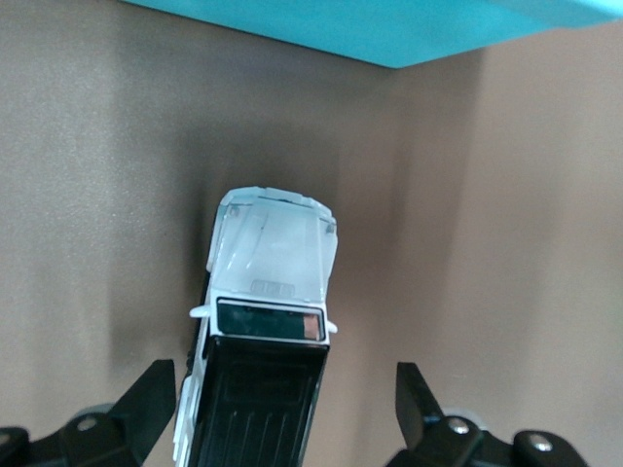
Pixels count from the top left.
Q: From where this photo was taken, how far away is the spot at column 305, row 60? (in centimetres)
A: 16.4
Q: How far is the spot at column 119, row 168 from where the picture was taken? (in centimetres)
A: 15.2
Q: Is the separation between the spot at column 224, row 101 and the camera under 30 cm? Yes or no?
A: yes
Q: Please tell me the depth of the spot at column 545, row 170 as seen from the camera. (in centimetres)
A: 21.2
Q: how far away is the spot at column 15, row 297 from the camera in this shot
(in centimetres)
A: 15.1
Q: Could you tell me how far apart the spot at column 119, row 168 and the spot at column 274, row 229 really are? (in centimetres)
A: 6.9
Q: What's the 3D distance the spot at column 151, row 203 to the spot at column 545, row 170? (in centimetres)
A: 20.9
